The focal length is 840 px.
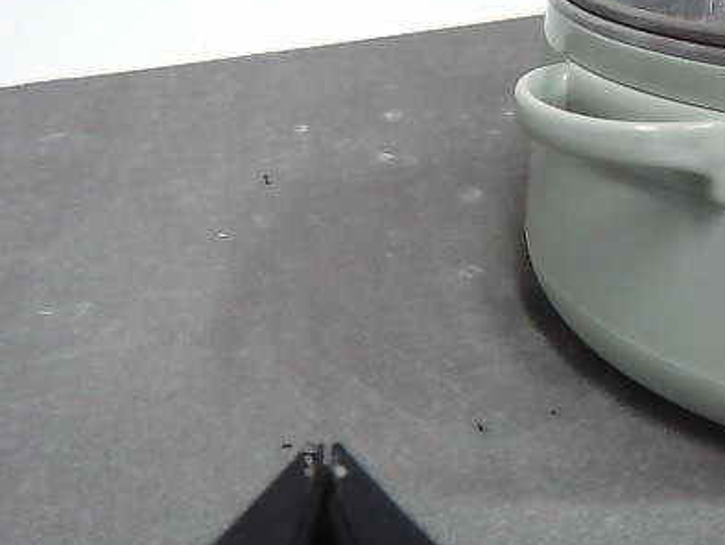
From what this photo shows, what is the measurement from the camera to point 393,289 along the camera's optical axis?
393mm

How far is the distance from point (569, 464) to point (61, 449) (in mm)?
186

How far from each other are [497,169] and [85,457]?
29.3 cm

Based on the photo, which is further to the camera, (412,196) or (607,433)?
(412,196)

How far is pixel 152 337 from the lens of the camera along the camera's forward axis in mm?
374

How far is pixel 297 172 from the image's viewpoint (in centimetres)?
51.9

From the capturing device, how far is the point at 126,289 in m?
0.414

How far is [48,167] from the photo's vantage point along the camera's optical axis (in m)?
0.564

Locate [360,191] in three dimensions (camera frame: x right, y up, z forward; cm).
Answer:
(-0.1, 4.7, 48.9)

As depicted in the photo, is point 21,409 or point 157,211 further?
point 157,211

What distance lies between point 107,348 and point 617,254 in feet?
0.722

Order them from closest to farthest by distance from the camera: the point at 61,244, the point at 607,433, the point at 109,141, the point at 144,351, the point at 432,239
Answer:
the point at 607,433, the point at 144,351, the point at 432,239, the point at 61,244, the point at 109,141

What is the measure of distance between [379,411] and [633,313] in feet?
0.324

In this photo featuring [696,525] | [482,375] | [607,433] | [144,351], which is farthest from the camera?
[144,351]

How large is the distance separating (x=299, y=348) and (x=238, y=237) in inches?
4.50

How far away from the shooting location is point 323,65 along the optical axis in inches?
27.80

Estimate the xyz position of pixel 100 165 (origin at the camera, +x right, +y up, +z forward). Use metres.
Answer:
(-0.176, 0.072, 0.558)

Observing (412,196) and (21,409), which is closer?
(21,409)

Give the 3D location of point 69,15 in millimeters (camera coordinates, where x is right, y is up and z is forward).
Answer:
(-250, 219, 715)

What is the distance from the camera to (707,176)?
0.236m

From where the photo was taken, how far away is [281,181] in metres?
0.510

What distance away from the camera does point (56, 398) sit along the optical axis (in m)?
0.341

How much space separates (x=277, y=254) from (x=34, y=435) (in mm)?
157
